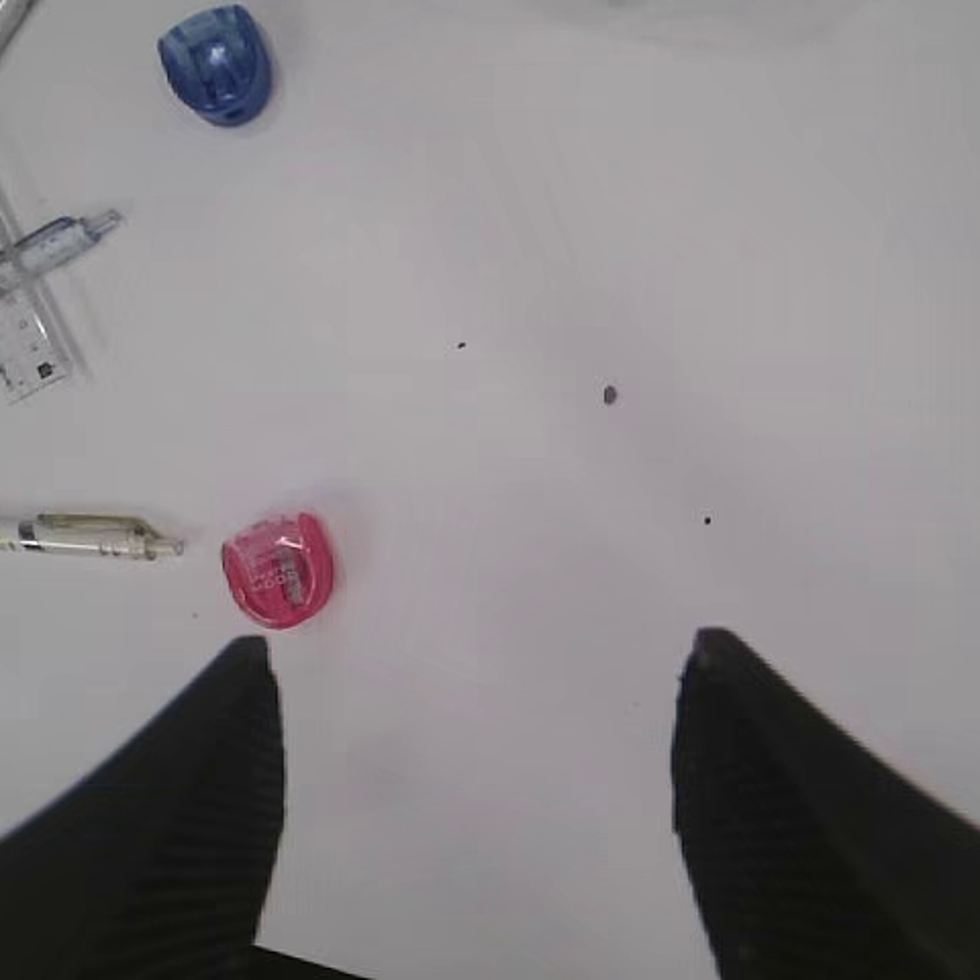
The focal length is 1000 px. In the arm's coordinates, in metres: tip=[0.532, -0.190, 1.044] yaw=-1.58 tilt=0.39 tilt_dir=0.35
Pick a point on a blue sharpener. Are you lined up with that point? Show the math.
Blue sharpener: at (217, 62)
Where the gripper would land: (556, 476)
Offset right in the image ~ -0.126 m
Offset up in the image ~ 0.154 m
Image right, in the arm's axes = (cos(yaw), sin(yaw)) = (cos(-1.58), sin(-1.58)) = (-0.009, -1.000)
Image up, in the arm's axes = (-sin(yaw), cos(yaw)) = (1.000, -0.009)
Move = offset right * image right + offset up * image up = -0.126 * (-0.009, -1.000) + 0.154 * (1.000, -0.009) = (0.155, 0.125) m
Goal = tip + move = (0.532, -0.190) + (0.155, 0.125) = (0.687, -0.065) m
Length of the move = sqrt(0.155**2 + 0.125**2) = 0.199 m
Lined up (within 0.02 m)? 0.199 >= 0.02, so no
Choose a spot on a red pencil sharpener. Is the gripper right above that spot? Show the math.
Red pencil sharpener: at (280, 560)
Where the gripper would land: (556, 476)
Offset right in the image ~ -0.102 m
Offset up in the image ~ -0.031 m
Image right, in the arm's axes = (cos(yaw), sin(yaw)) = (cos(-1.58), sin(-1.58)) = (-0.009, -1.000)
Image up, in the arm's axes = (-sin(yaw), cos(yaw)) = (1.000, -0.009)
Move = offset right * image right + offset up * image up = -0.102 * (-0.009, -1.000) + (-0.031) * (1.000, -0.009) = (-0.030, 0.102) m
Goal = tip + move = (0.532, -0.190) + (-0.030, 0.102) = (0.502, -0.088) m
Length of the move = sqrt((-0.030)**2 + 0.102**2) = 0.106 m
Lined up (within 0.02 m)? 0.106 >= 0.02, so no
